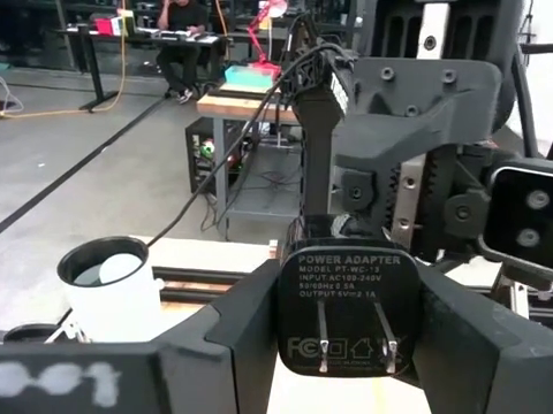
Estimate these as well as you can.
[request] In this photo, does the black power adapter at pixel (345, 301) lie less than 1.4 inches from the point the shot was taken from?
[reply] No.
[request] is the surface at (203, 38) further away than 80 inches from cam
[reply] Yes.
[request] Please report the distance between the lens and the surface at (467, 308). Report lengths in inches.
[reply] 3 inches.
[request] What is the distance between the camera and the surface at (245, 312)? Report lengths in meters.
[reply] 0.07 meters.
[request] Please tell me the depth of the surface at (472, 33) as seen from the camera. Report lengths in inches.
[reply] 6 inches.
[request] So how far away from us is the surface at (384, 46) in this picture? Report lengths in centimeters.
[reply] 16 centimeters.
